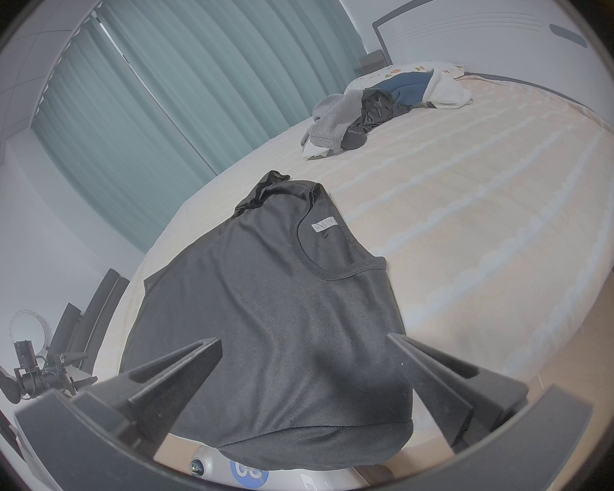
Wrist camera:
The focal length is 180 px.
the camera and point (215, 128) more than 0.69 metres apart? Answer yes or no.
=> yes
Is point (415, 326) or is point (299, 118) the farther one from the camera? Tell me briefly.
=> Point (299, 118) sits farther back.
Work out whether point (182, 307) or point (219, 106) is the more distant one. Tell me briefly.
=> Point (219, 106) sits farther back.
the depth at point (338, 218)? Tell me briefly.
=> 0.241 metres from the camera.
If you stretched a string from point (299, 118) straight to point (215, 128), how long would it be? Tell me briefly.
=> They're about 0.712 metres apart.
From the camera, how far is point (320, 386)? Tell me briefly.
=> I'd estimate 0.117 metres.
